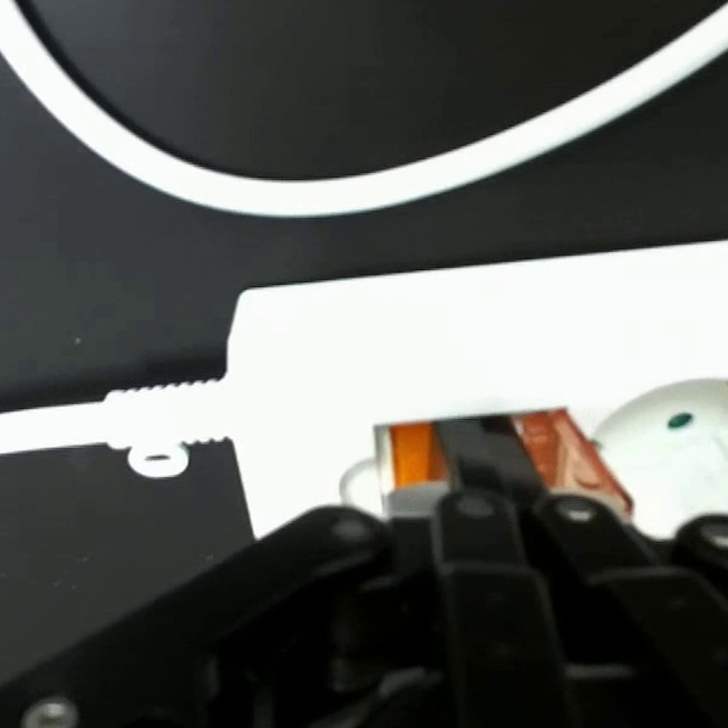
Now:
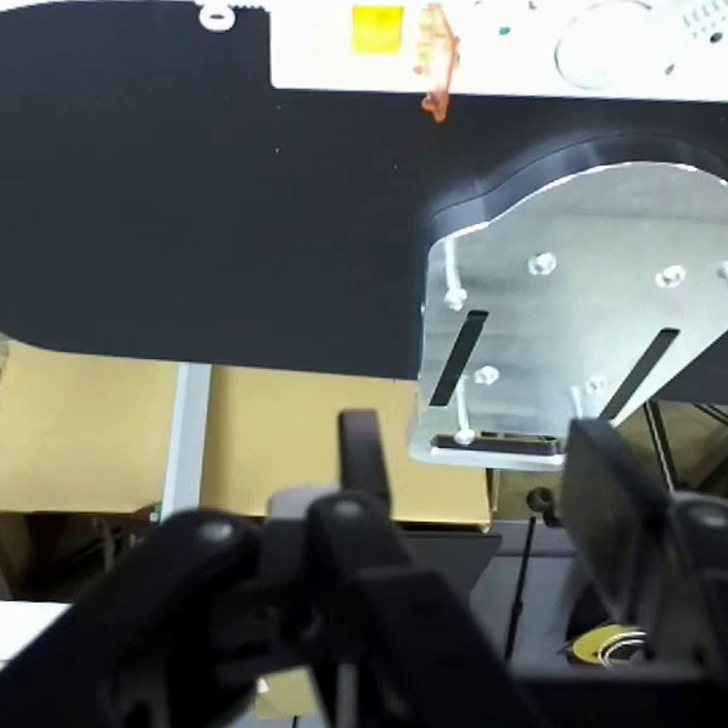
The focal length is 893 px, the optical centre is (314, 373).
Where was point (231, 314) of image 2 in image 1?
out of view
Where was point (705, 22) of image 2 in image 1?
out of view
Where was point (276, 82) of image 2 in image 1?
hidden
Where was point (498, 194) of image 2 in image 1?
hidden
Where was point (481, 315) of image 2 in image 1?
out of view
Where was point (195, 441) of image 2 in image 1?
out of view
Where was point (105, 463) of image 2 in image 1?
out of view
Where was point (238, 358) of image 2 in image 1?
out of view
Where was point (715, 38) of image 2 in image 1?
out of view
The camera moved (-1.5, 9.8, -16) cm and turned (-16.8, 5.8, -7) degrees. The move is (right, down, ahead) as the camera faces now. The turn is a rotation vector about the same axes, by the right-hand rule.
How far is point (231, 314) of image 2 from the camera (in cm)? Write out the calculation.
Match in image 1: out of view, so can't triangulate
Depth ≈ 52.9 cm
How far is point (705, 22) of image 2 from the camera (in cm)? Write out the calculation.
Match in image 1: out of view, so can't triangulate
Depth ≈ 33.3 cm
